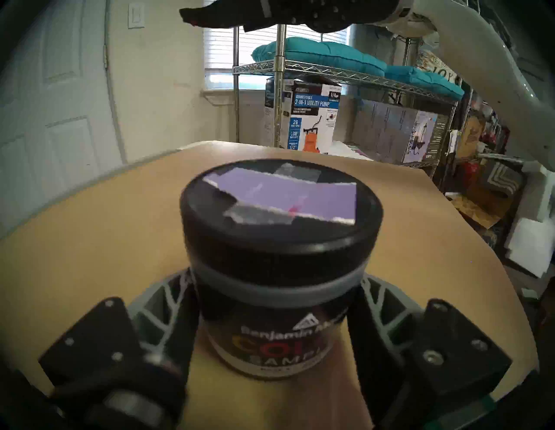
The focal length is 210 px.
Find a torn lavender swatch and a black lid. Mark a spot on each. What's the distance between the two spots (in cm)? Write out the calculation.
Torn lavender swatch: at (328, 202), depth ≈ 7.5 cm
Black lid: at (309, 251), depth ≈ 5.5 cm
Difference across the image ≈ 1.7 cm
Depth difference = 7.5 - 5.5 = 2.0 cm
Straight-line distance = √(difference across the image² + depth difference²) = √(1.7² + 2.0²) = 2.6 cm
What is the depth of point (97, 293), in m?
0.114
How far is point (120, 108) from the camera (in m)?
0.795
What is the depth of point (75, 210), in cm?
18.6
